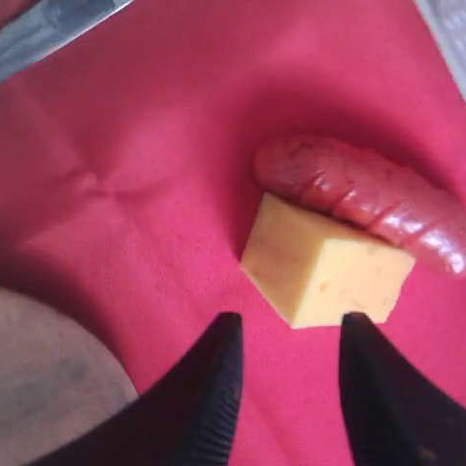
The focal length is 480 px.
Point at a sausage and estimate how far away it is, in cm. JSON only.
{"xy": [335, 179], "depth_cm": 16.7}
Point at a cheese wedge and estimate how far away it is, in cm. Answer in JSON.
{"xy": [317, 267], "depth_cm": 15.6}
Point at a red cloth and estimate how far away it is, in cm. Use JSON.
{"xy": [119, 189], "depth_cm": 17.9}
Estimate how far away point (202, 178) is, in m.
0.182
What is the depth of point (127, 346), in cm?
19.1
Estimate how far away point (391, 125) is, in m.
0.186
